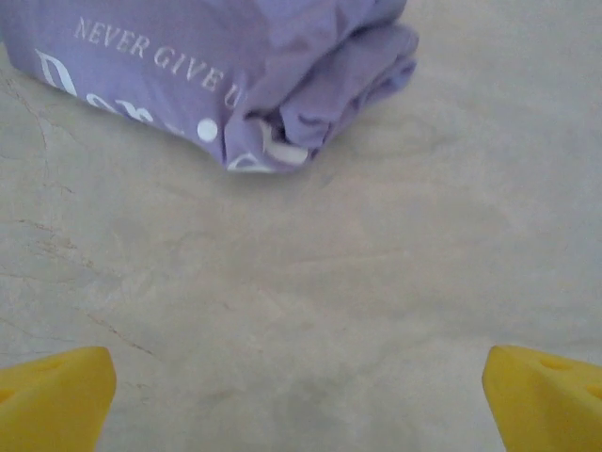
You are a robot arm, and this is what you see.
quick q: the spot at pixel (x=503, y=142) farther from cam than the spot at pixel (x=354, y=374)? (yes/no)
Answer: Yes
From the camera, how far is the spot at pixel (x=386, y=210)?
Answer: 20.2 cm
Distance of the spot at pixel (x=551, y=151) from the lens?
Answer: 21.7 cm
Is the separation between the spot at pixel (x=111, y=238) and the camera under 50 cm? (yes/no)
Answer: Yes
